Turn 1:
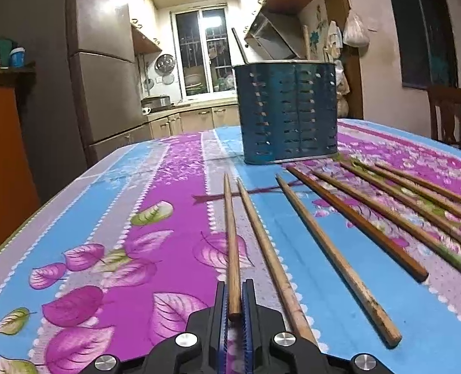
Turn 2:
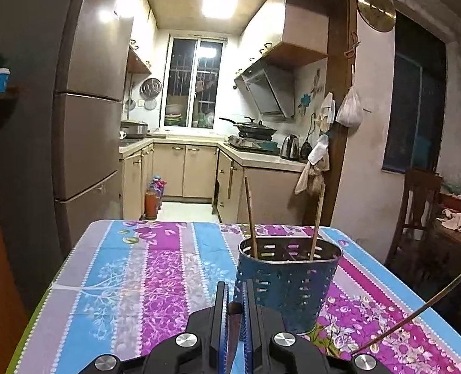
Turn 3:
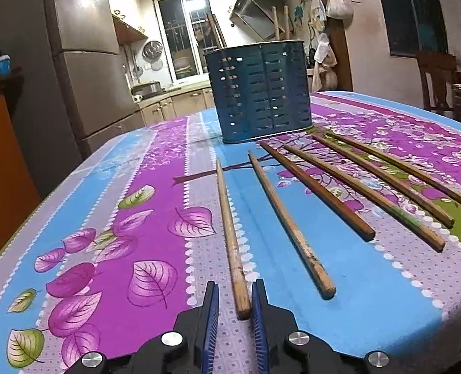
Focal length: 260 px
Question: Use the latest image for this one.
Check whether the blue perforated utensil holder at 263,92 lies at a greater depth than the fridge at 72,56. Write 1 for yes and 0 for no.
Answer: 0

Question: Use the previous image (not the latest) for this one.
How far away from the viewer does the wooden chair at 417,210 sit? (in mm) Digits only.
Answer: 1738

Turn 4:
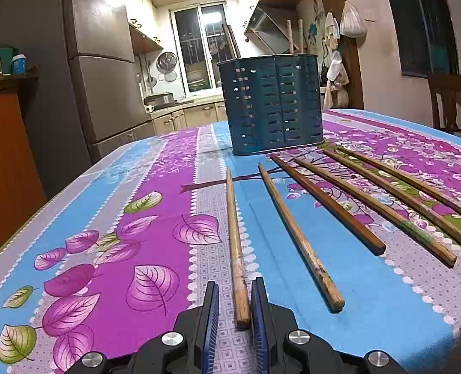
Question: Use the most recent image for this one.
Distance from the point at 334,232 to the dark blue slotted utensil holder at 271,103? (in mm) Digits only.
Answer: 245

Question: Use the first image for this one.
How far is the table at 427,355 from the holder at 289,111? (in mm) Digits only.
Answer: 320

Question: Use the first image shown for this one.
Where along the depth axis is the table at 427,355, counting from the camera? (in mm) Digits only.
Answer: 74

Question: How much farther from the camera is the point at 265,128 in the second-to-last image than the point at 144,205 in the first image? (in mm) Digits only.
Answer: 107

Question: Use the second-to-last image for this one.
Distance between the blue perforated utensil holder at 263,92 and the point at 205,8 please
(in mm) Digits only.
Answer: 3754

